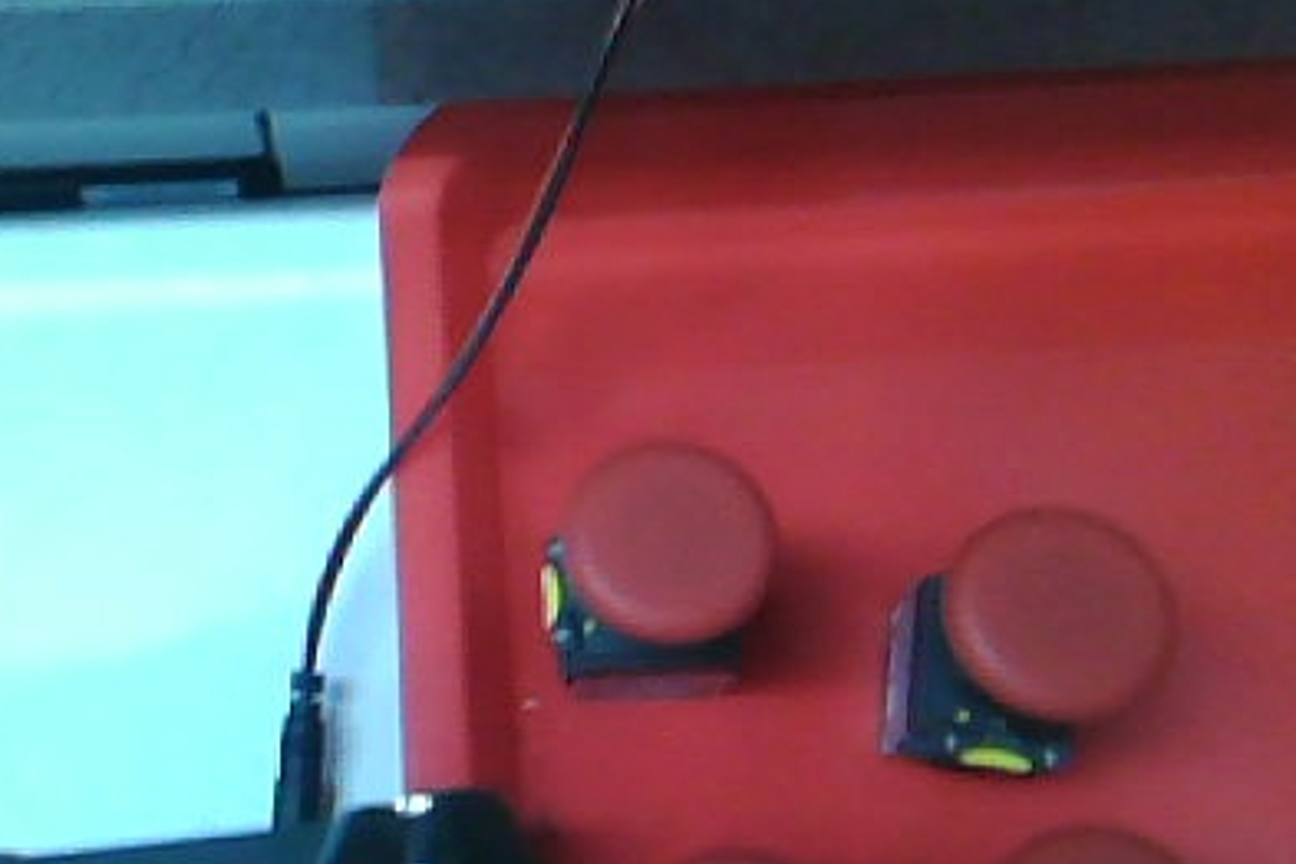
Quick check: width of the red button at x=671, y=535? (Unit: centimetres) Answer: Best guess: 3.7 cm.
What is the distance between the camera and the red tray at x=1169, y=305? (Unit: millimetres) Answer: Roughly 381 mm.
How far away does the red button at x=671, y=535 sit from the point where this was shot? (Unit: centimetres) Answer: The depth is 28.7 cm.
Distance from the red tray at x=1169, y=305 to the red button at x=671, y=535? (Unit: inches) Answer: It comes to 6.7 in.
